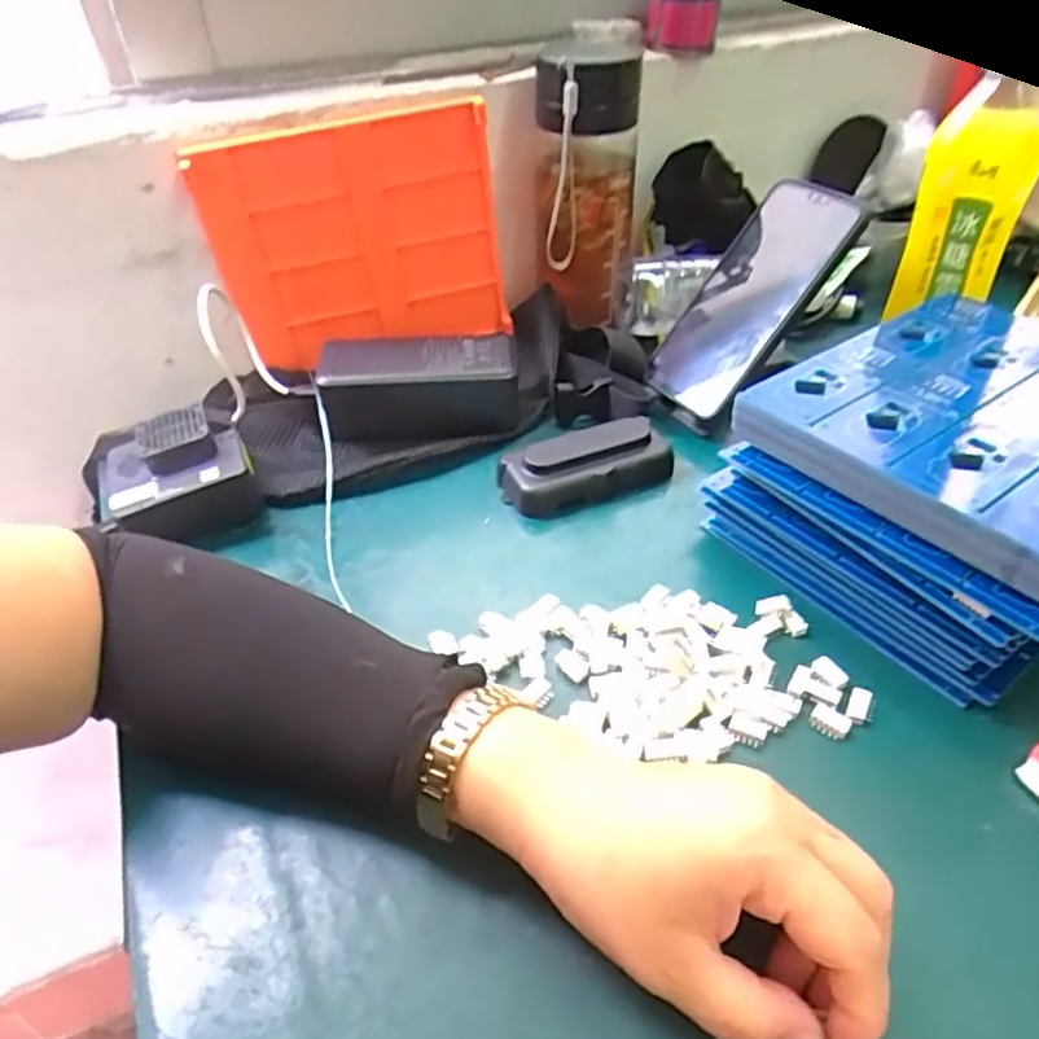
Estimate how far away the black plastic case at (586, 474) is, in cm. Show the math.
Endpoints: (502, 495), (670, 444)
True size ~ 10.7 cm
Size in pixels = sqrt((670 - 502)**2 + (495 - 444)**2) = 176 px
Focal length ~ 760 px
Distance = focal length * true size / size in pixels = 760 * 10.7 / 176 = 46.2 cm
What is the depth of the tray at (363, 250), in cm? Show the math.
Endpoints: (215, 261), (494, 206)
True size ~ 19.3 cm
Size in pixels = sqrt((494 - 215)**2 + (261 - 206)**2) = 284 px
Distance = focal length * true size / size in pixels = 760 * 19.3 / 284 = 51.6 cm
